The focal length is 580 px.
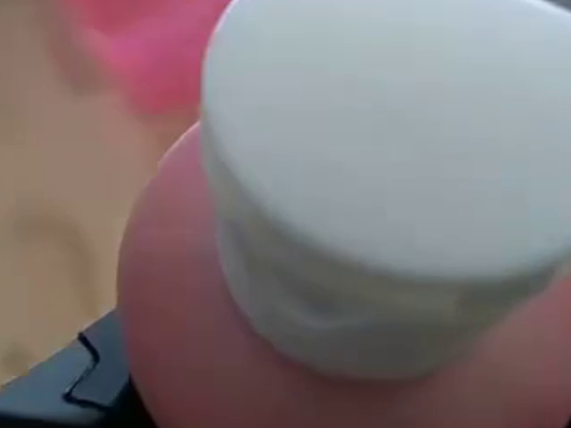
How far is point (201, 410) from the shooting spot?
0.197 ft

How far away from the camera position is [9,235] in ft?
1.055

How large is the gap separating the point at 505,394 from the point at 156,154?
30.4 cm

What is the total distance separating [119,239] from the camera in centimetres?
31.0

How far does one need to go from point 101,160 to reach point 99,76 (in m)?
0.080

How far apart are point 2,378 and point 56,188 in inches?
4.45

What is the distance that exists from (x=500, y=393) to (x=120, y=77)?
0.304 m

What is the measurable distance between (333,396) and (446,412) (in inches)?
0.45

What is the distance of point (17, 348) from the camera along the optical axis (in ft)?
0.919

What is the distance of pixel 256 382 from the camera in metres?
0.061

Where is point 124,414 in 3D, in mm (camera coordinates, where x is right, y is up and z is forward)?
(-17, -22, 63)

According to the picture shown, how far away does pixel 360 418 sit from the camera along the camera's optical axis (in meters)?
0.061

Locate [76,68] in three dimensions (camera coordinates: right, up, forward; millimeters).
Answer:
(-147, 102, 401)

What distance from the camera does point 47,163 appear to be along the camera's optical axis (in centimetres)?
35.0

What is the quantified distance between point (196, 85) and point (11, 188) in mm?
127

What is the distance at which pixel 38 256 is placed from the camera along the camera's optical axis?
12.23 inches

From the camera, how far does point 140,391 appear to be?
6.5 cm

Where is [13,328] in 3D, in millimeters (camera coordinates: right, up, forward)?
(-135, -57, 287)
